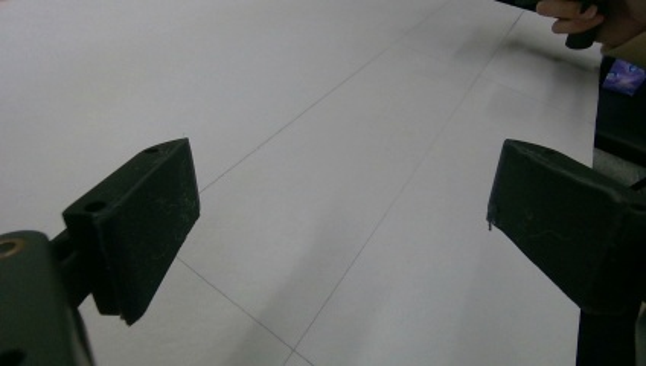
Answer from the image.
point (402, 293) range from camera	160 millimetres.
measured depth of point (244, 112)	239 millimetres.
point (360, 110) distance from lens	260 millimetres.
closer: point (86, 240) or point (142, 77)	Point (86, 240).
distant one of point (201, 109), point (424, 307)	Point (201, 109).
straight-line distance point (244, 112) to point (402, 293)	162 millimetres.
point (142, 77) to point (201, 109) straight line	60 millimetres.
